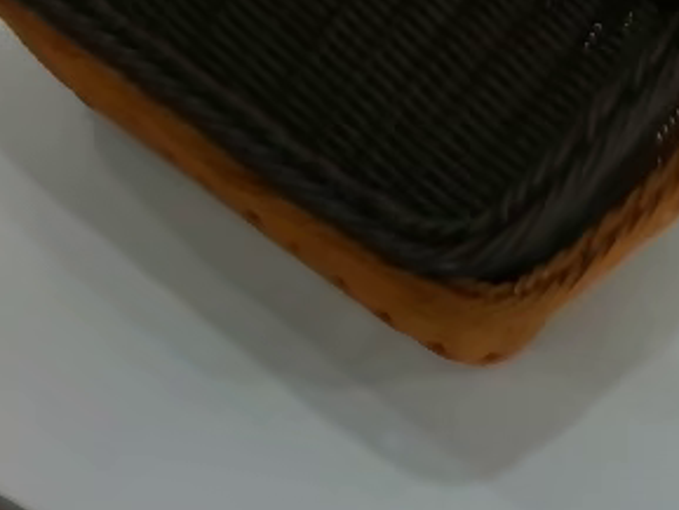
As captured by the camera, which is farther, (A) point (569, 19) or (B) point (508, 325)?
(A) point (569, 19)

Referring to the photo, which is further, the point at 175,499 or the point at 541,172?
the point at 175,499

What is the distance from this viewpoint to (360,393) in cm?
52.5

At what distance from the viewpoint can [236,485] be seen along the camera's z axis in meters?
0.508

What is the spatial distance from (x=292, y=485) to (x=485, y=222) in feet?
0.490

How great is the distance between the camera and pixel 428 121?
1.824ft

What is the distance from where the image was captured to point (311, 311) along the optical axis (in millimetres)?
545

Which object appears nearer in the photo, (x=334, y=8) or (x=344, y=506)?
(x=344, y=506)

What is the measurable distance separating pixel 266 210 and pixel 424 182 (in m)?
0.070

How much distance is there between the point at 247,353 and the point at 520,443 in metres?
0.107

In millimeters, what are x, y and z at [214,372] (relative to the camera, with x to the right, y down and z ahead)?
(-46, 43, 534)

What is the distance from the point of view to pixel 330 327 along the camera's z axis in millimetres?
540

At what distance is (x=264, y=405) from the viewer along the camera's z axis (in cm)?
52.5

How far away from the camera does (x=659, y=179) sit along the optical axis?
461 mm

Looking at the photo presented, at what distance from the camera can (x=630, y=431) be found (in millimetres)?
509

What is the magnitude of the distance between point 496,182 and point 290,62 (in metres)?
0.102

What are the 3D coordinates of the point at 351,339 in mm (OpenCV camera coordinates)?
(4, 32, 537)

